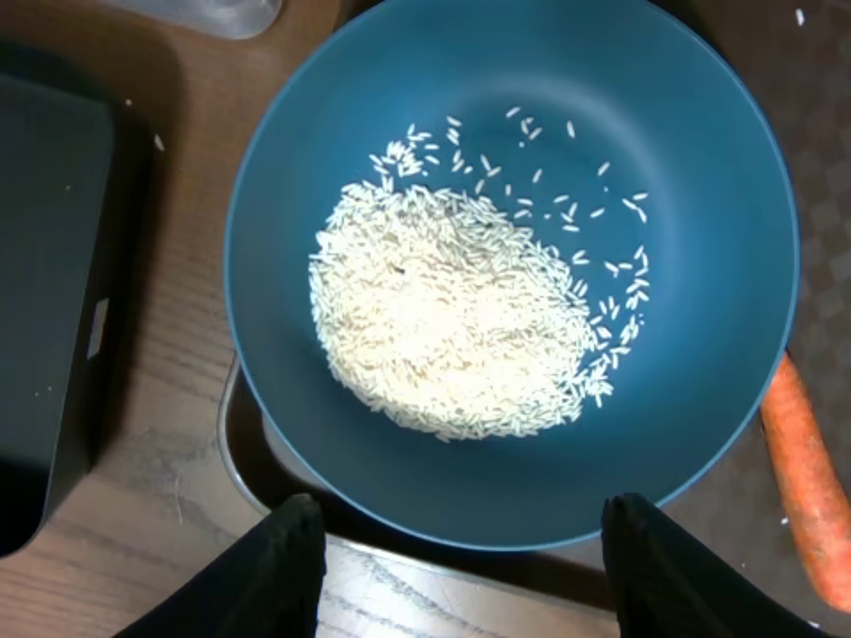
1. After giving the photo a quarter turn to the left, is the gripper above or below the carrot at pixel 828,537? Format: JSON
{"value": "below"}
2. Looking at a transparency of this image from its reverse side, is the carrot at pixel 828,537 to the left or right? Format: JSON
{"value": "left"}
